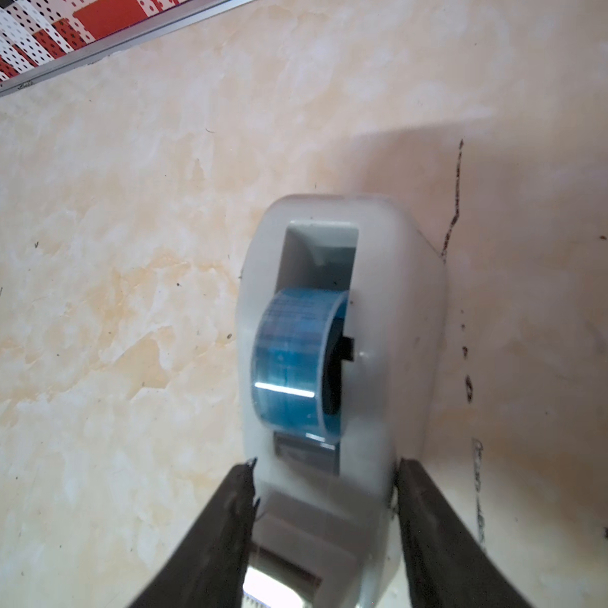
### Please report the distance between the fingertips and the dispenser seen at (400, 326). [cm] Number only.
4.9

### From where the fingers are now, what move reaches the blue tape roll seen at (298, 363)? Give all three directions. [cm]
left 0.6, up 3.8, forward 0.4

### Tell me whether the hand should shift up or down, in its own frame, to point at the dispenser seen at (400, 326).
up

